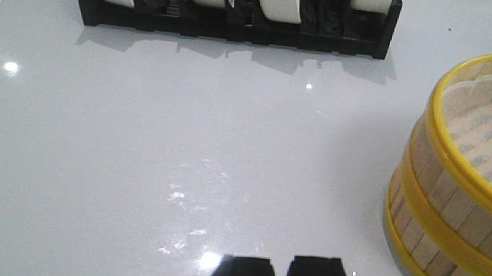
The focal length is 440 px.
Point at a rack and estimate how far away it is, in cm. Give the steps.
Pixel: (245, 23)
Edges: (90, 25), (395, 25)
Size in pixels = 395 − 90 = 305 px
Real size ≈ 39.7 cm
Distance from the camera = focal length × real size / size in pixels = 440 × 39.7 / 305 = 57.3 cm
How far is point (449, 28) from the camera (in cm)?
68.6
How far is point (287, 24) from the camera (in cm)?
59.1
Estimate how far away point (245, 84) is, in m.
0.544
